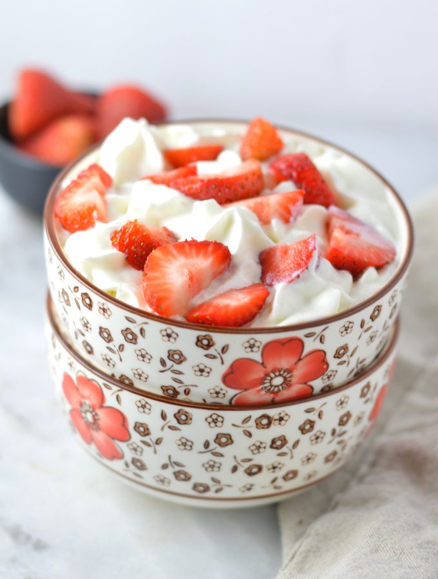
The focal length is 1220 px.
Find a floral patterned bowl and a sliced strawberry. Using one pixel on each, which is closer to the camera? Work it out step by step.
Floral patterned bowl: at (222, 348), depth ~ 38.1 cm
Sliced strawberry: at (224, 184), depth ~ 42.4 cm
Depths: 38.1 < 42.4
Closer to the camera: floral patterned bowl
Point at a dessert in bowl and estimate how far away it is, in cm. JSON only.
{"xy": [225, 260], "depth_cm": 39.6}
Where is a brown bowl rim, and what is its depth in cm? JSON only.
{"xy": [232, 330], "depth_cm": 37.7}
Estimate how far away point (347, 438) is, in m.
0.431
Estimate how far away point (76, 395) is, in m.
0.425
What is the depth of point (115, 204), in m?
0.422
